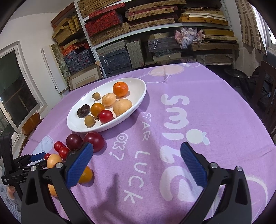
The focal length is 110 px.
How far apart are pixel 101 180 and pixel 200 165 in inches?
6.00

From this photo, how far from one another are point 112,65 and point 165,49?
2.371ft

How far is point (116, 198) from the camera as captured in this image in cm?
11.5

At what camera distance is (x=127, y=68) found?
4.312 feet

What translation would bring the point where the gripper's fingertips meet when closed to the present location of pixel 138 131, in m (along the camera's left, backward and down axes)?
(-0.003, -0.078, 0.000)

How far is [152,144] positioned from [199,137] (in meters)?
0.083

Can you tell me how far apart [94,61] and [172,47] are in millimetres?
1072

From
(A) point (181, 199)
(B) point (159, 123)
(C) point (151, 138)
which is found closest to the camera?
(A) point (181, 199)

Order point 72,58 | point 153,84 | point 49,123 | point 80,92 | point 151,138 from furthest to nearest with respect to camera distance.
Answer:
1. point 72,58
2. point 80,92
3. point 49,123
4. point 153,84
5. point 151,138

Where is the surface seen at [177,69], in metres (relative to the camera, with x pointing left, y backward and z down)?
(-0.182, -0.413, -0.195)

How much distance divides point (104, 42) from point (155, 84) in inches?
46.52

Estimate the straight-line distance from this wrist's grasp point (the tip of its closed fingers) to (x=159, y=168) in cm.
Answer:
5.2

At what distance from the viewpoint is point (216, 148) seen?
12.7 cm

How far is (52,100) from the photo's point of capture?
3.886 feet

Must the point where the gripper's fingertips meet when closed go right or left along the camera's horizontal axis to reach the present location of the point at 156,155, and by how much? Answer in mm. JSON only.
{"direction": "right", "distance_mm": 29}

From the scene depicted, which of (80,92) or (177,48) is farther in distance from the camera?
(177,48)

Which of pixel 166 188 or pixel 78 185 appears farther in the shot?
pixel 78 185

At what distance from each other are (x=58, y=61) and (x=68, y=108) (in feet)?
4.708

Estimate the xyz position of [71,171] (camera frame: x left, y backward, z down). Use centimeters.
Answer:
(5.0, -6.2, 4.5)

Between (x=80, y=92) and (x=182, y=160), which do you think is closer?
(x=182, y=160)

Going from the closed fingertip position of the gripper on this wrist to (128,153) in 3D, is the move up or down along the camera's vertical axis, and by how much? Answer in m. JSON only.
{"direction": "down", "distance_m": 0.033}

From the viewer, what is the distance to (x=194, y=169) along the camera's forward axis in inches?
2.83

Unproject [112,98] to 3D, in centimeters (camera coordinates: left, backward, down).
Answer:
(6.7, -28.5, -4.1)

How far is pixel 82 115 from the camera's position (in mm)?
296

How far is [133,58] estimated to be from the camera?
1.224 m

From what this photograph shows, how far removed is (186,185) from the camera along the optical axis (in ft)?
0.315

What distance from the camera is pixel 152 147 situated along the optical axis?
160 millimetres
